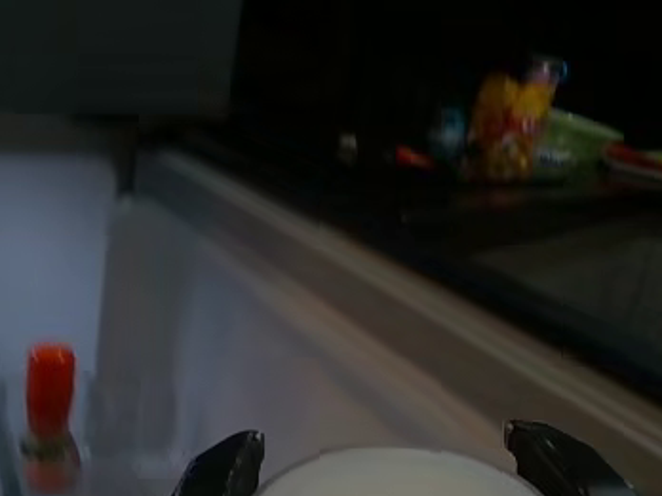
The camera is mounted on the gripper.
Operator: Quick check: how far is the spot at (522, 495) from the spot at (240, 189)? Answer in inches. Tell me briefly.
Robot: The estimated distance from the spot at (240, 189) to the spot at (522, 495) is 15 in.
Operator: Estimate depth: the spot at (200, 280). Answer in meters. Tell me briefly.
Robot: In camera coordinates, the spot at (200, 280) has a depth of 0.49 m.
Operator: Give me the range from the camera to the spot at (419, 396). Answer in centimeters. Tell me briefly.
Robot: The spot at (419, 396) has a depth from the camera of 38 cm.
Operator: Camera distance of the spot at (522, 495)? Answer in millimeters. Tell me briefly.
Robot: The spot at (522, 495) appears at a camera distance of 84 mm.
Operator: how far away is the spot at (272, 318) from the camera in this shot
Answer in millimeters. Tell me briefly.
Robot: The camera sees the spot at (272, 318) at a depth of 449 mm.
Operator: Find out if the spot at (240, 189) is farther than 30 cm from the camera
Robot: yes
